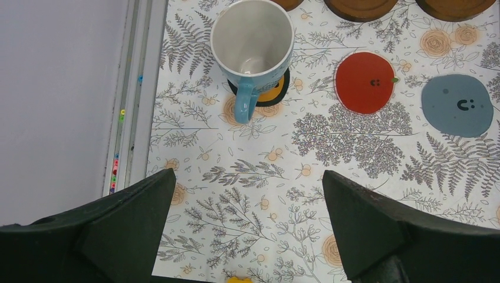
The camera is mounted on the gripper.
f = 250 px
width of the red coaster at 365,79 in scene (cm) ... 7.8
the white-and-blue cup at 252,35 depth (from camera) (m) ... 0.306
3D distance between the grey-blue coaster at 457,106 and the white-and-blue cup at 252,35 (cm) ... 27.9
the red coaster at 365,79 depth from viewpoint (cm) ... 33.8
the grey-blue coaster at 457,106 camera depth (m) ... 0.326
